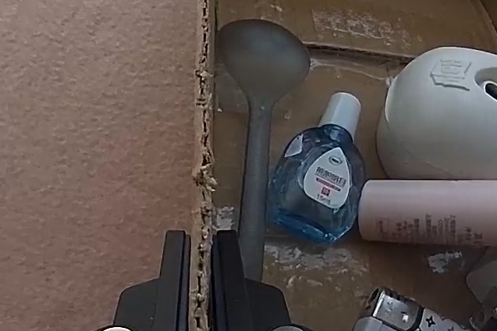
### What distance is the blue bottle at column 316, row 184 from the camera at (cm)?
14 centimeters

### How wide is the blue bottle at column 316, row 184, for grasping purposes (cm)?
3 centimeters

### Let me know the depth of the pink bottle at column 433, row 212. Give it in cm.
13 centimeters

